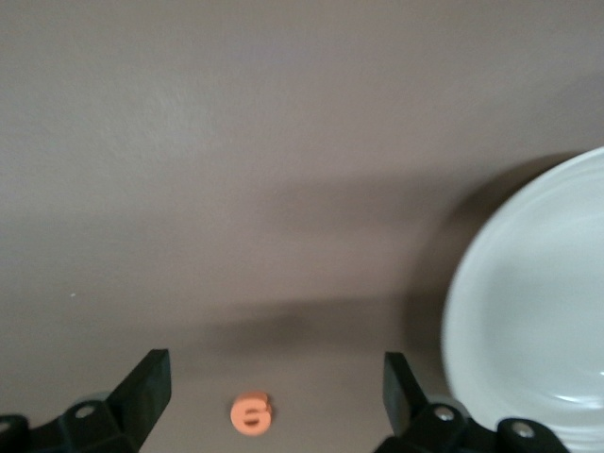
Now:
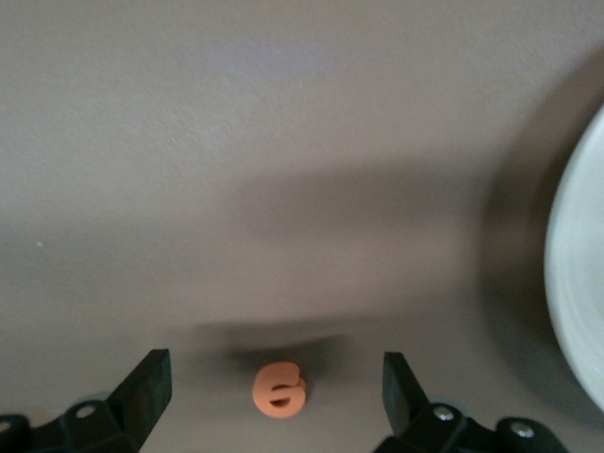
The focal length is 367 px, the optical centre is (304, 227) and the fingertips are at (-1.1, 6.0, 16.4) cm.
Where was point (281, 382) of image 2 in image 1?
[253, 408]
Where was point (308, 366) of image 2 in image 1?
[274, 394]
